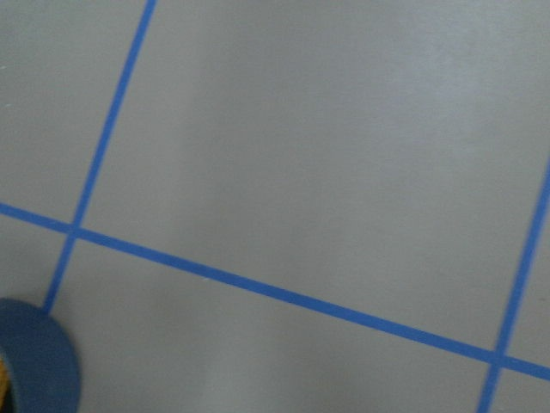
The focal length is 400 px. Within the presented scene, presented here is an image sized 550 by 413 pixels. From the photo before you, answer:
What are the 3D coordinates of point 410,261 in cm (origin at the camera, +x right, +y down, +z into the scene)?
(11.7, 4.9, 34.4)

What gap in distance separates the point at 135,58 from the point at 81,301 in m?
0.24

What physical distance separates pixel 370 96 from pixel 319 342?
22.7 cm

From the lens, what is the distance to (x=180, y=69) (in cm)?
39.0

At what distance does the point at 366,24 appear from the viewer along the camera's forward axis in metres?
0.38

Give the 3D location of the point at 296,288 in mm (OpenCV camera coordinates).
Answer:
(20, 75, 357)

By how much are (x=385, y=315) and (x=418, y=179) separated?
0.12 meters

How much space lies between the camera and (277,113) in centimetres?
37.8

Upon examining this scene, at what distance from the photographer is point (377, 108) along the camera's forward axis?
1.209ft

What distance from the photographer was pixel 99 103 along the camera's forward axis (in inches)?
15.30

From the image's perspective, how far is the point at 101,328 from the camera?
0.36 m

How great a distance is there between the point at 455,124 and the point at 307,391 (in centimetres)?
26.8

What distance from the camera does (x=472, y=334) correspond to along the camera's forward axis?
13.15 inches

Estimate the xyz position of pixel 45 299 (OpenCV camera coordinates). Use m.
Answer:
(-0.216, 0.089, 0.372)

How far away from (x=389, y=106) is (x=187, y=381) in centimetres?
30.9

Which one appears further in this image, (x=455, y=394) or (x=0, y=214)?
(x=0, y=214)

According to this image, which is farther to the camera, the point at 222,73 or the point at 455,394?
the point at 222,73

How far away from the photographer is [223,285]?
0.36m

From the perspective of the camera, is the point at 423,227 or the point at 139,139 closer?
the point at 423,227

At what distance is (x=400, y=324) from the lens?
347 millimetres

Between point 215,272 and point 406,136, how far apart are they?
21.4 centimetres
